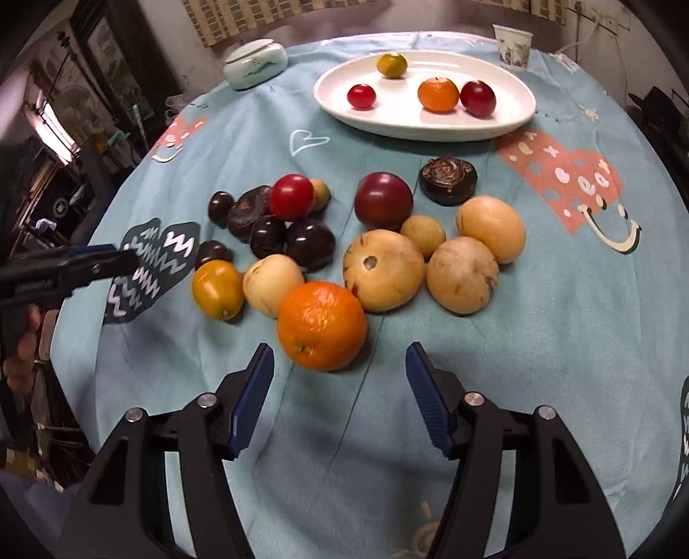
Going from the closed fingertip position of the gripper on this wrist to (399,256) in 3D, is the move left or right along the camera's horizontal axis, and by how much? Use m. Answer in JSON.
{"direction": "right", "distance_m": 0.028}

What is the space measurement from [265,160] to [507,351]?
268 mm

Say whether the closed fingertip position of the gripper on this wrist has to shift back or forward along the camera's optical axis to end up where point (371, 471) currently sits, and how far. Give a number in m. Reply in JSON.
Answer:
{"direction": "back", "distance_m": 0.018}

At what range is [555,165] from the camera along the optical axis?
16.5 cm

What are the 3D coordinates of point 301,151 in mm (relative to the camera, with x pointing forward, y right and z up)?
(235, -39, 127)

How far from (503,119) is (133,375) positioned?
1.408ft

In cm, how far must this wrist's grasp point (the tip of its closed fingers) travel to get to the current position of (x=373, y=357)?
2.1

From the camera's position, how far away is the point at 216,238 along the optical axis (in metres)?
0.211

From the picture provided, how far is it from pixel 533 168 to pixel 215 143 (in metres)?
0.379

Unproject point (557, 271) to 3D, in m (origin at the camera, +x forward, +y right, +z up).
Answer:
(0.133, 0.144, 0.006)

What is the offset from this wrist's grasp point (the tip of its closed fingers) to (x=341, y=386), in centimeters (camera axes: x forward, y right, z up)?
(0.7, -0.1, -2.1)

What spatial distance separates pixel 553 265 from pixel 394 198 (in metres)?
0.119

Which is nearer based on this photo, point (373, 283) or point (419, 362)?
point (419, 362)

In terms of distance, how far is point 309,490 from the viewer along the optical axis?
111 mm

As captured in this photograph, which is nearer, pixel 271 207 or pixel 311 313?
pixel 311 313

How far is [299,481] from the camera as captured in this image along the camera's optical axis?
11.4cm

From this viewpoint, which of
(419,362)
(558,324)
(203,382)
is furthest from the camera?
(203,382)

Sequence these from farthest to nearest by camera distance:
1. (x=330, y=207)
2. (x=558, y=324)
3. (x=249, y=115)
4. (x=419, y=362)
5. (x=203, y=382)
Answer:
(x=249, y=115), (x=330, y=207), (x=203, y=382), (x=558, y=324), (x=419, y=362)

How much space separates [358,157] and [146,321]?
0.242m

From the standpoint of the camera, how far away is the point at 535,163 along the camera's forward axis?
0.561ft

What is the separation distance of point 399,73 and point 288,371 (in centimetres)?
36.4

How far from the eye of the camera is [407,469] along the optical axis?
0.108 m

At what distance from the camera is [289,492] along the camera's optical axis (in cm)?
11.1

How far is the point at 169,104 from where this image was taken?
0.782 metres

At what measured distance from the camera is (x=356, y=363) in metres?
0.141

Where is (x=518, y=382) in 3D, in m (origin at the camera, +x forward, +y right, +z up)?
(0.114, 0.097, -0.056)

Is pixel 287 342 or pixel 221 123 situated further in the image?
pixel 221 123
